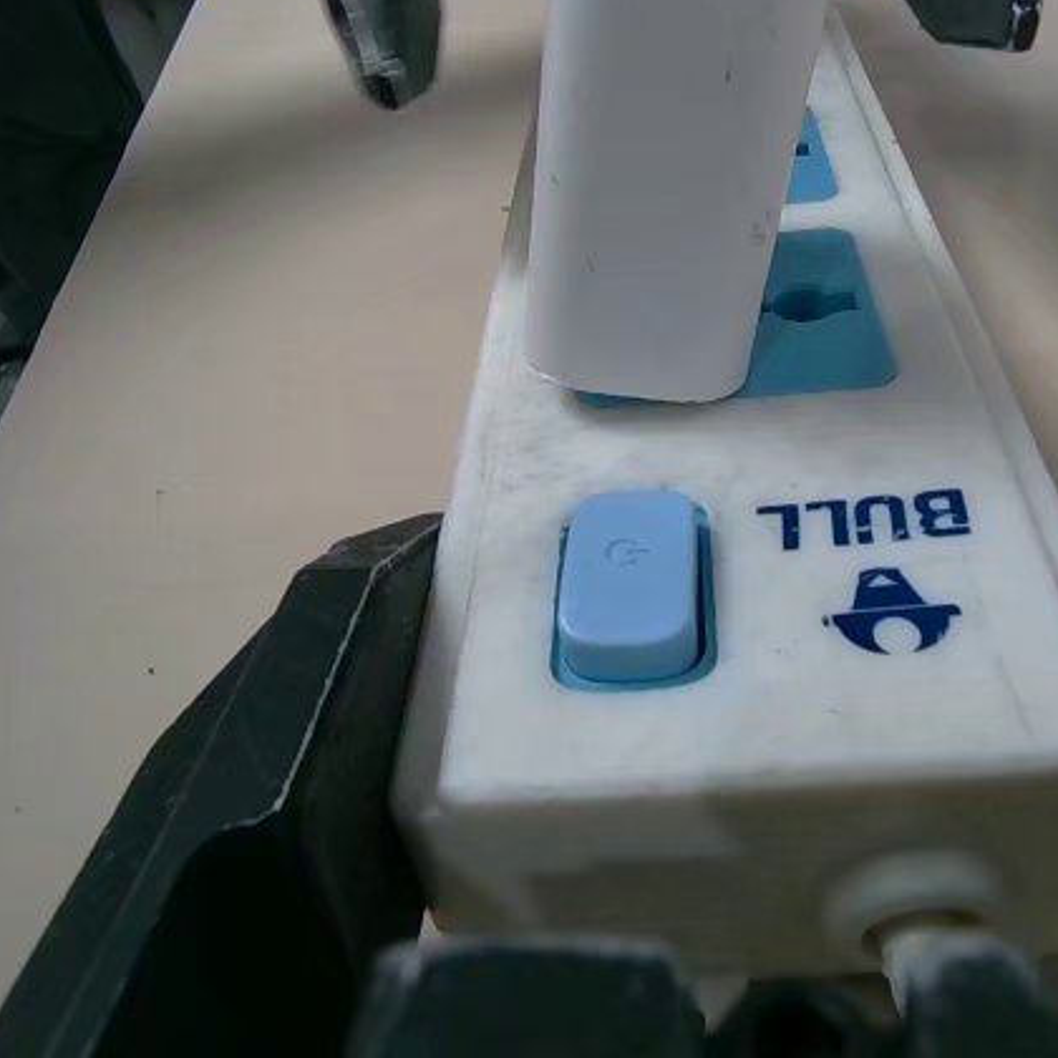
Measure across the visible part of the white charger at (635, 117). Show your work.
True size ≈ 2.2 cm
Edge pixels: (541, 111), (800, 128)
Size in the image = √((800 - 541)² + (128 - 111)²) = 260 px
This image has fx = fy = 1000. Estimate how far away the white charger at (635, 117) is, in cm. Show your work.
Distance from the camera = focal length × true size / size in the image = 1000 × 2.2 / 260 = 8.5 cm
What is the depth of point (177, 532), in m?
0.154
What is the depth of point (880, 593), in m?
0.077
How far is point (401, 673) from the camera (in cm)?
7.5
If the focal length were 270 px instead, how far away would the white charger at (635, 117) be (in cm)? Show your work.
Distance from the camera = focal length × true size / size in the image = 270 × 2.2 / 260 = 2.3 cm
